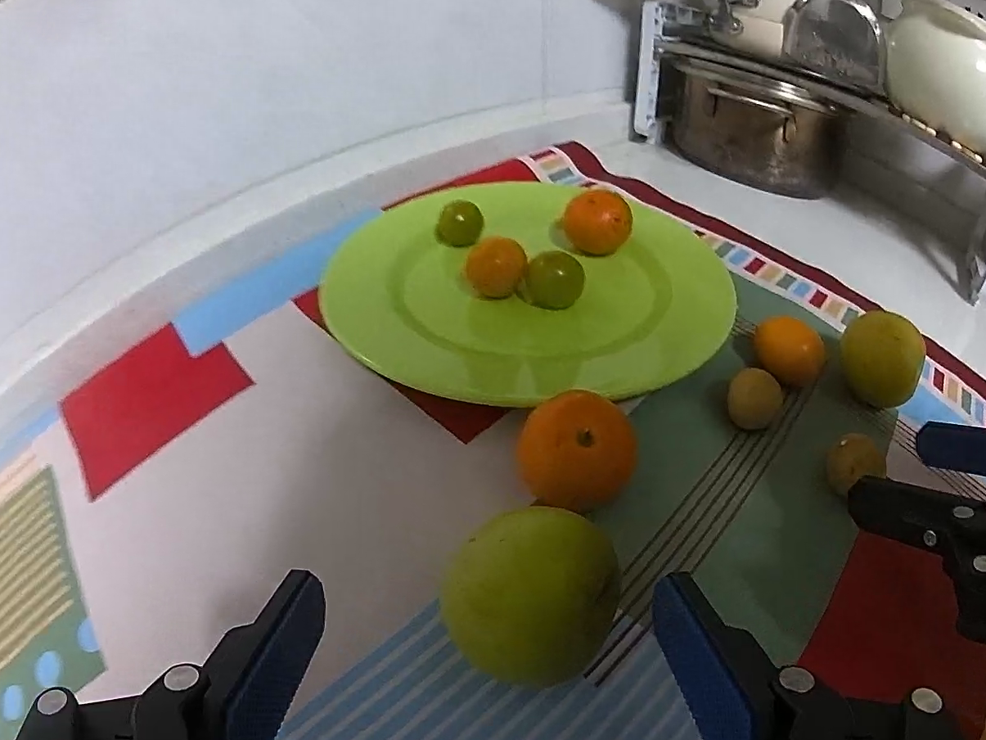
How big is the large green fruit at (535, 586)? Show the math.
True span ≈ 4.6 cm
Edge pixels: (492, 674), (572, 513)
Span in pixels = √((572 − 492)² + (674 − 513)²) = 180 px
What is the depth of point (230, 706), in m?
0.065
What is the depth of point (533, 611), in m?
0.112
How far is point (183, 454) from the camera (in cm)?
20.2
